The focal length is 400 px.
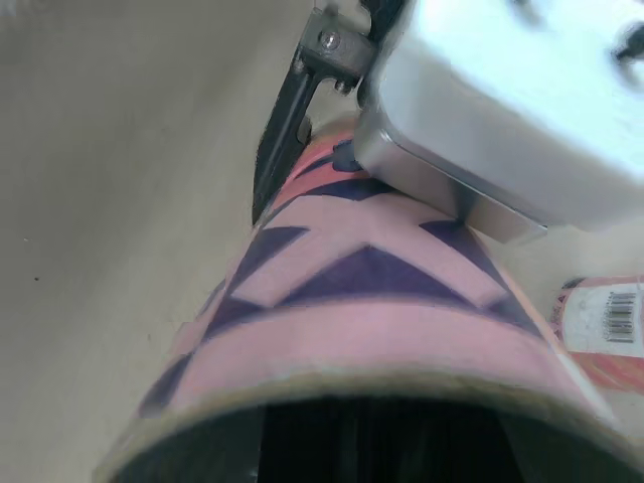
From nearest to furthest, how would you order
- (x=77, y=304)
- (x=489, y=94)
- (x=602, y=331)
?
(x=489, y=94), (x=77, y=304), (x=602, y=331)

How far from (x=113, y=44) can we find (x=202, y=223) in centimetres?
9.0

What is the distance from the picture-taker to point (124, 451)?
2.28 inches

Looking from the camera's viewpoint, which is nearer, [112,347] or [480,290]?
[480,290]

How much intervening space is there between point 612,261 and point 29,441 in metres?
0.355

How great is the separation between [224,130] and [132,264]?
0.074m

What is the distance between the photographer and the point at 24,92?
0.520 ft

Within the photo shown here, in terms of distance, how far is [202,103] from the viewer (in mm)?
185

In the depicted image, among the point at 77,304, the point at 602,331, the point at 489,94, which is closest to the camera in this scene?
the point at 489,94

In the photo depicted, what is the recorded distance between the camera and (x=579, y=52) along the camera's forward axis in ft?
0.164

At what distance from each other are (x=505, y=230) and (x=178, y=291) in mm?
139

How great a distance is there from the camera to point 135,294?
0.163m

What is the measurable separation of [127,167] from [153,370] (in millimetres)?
87

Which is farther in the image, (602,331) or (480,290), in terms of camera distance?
(602,331)

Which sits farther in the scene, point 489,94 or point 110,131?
point 110,131

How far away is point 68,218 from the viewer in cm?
15.8

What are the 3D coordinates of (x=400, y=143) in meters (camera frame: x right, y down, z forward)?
(0.012, -0.016, 0.061)

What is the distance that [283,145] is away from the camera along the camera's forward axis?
12.3 cm

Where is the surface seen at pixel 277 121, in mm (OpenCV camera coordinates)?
(-14, -38, 122)

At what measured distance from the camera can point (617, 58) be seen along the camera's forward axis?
5.2 centimetres

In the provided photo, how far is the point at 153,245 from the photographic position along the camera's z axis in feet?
0.552

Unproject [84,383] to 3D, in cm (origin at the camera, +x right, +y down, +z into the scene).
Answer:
(-9.3, 5.5, 15.1)

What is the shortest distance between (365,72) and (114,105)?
0.125 metres
